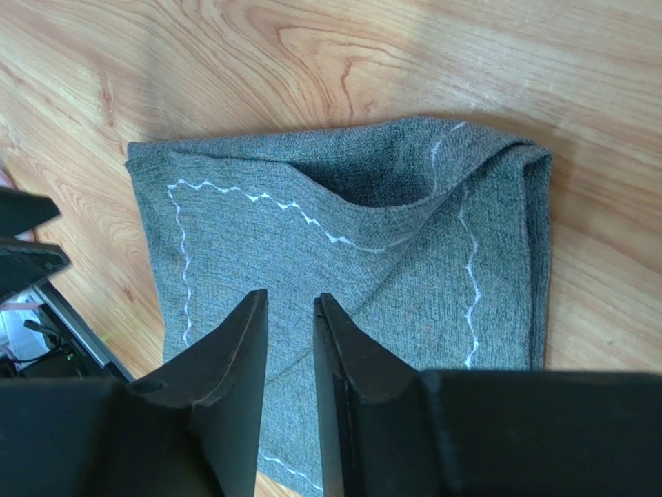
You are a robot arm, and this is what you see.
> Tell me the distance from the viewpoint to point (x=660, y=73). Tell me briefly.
Roughly 0.130m from the viewpoint.
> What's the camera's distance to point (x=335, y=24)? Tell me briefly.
The camera is 0.181m from point (x=335, y=24).
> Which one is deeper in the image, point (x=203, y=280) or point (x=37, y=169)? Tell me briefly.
Looks like point (x=37, y=169).
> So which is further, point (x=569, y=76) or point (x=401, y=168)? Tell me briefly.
Point (x=401, y=168) is the farther one.
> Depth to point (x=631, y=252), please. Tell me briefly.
It's 0.149m away.
